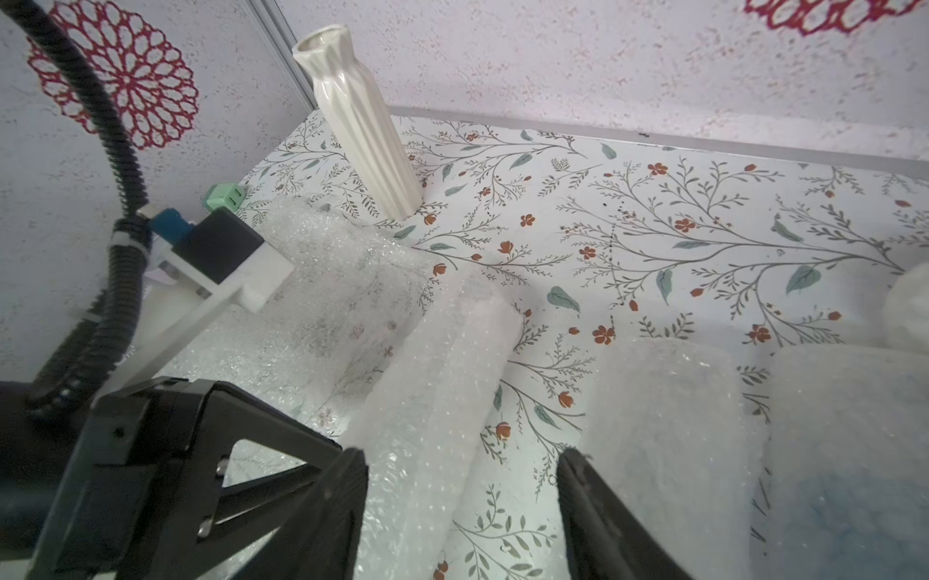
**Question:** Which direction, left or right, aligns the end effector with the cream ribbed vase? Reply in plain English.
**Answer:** Left, judging by the image.

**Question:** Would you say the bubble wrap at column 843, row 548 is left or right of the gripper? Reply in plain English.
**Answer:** That's right.

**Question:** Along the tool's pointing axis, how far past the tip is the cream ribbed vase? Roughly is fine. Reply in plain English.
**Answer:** 270 mm.

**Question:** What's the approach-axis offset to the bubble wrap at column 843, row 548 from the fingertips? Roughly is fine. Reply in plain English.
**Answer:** It's 19 mm.

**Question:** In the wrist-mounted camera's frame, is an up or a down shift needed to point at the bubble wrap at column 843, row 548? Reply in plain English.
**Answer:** I'd say down.

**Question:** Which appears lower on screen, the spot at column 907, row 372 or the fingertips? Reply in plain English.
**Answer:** In the image, the fingertips appear lower than the spot at column 907, row 372.

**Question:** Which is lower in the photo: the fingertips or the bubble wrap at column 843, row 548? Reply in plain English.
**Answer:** In the photo, the bubble wrap at column 843, row 548 appears lower than the fingertips.

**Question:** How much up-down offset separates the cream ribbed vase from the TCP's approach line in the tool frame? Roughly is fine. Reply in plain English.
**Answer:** Roughly 96 mm up.

